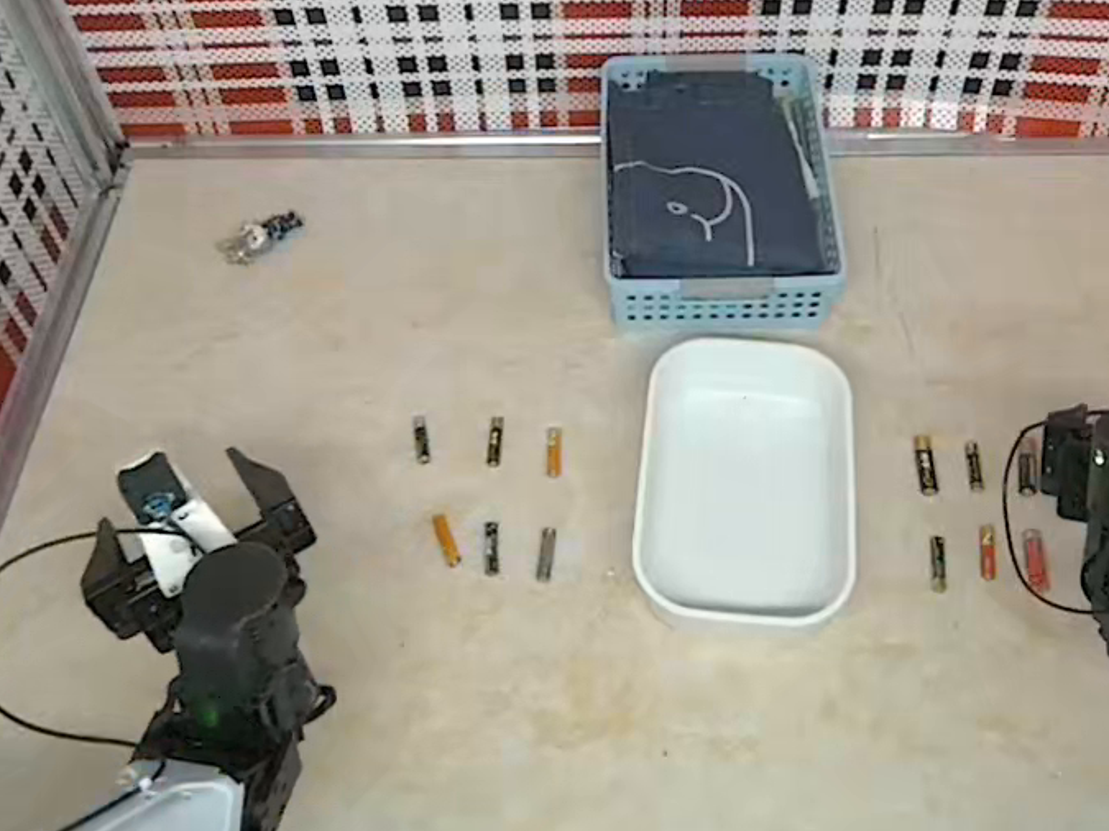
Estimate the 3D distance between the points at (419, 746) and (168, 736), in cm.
22.2
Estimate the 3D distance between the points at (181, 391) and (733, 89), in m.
0.594
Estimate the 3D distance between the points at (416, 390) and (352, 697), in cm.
28.0
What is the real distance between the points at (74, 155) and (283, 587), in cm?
73.0
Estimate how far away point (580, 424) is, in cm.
102.0
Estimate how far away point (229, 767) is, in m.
0.648
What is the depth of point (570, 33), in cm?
120.1
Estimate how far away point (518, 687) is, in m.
0.882
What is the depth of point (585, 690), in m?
0.884
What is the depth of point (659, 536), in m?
0.962
